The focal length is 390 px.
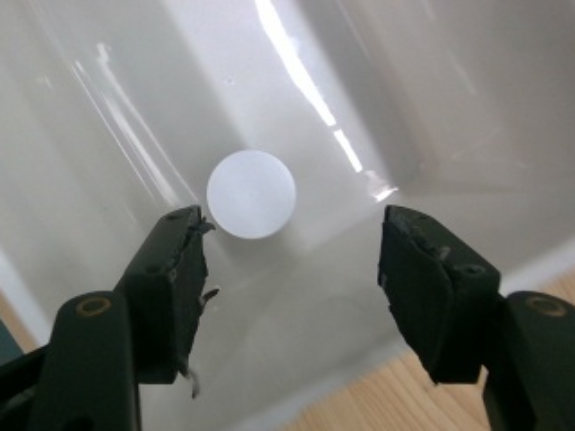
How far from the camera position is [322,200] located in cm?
23.1

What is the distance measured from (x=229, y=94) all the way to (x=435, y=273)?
175mm

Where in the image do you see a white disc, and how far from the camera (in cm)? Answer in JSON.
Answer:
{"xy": [252, 194], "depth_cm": 17.5}

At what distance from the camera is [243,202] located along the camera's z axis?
0.574ft

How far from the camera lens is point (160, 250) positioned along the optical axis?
0.079 metres

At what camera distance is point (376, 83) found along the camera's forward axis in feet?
0.735

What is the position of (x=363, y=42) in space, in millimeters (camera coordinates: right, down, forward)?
(42, -97, 220)

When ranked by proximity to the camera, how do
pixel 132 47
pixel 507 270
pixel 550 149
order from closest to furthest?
pixel 507 270 < pixel 550 149 < pixel 132 47

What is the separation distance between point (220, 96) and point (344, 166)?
0.268 feet

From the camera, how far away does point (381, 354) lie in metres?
0.113

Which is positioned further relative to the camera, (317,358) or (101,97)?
(101,97)

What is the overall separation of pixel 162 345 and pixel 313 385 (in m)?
0.064

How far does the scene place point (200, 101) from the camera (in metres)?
0.220

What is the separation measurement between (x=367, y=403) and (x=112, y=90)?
0.808 feet

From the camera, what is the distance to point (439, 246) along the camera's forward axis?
0.082m

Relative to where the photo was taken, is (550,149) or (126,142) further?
(126,142)

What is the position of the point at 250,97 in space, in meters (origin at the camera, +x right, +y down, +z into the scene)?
(-0.021, -0.067, 0.221)

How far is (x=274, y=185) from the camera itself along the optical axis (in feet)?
0.573
